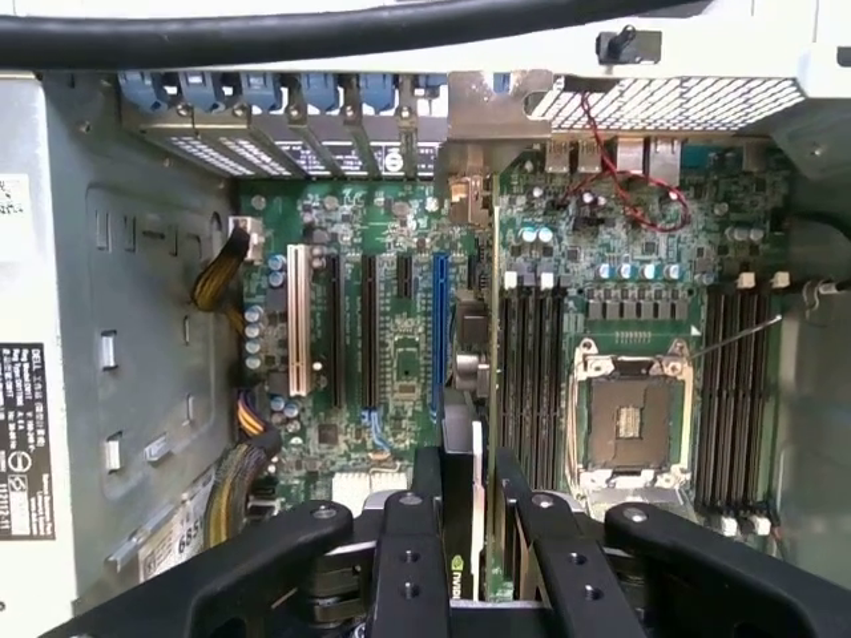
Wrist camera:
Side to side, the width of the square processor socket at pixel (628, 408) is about 0.050 m.
